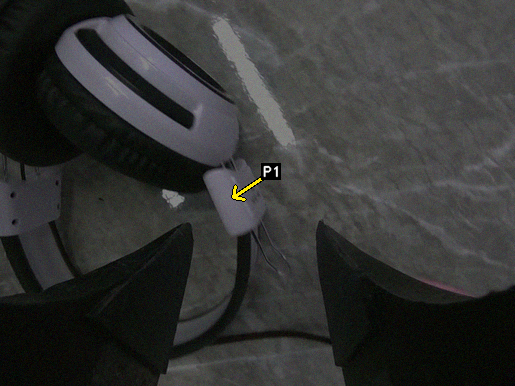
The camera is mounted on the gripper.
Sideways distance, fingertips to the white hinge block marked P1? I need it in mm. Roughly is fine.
9 mm left
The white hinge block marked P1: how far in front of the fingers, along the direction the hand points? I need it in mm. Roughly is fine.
Roughly 14 mm
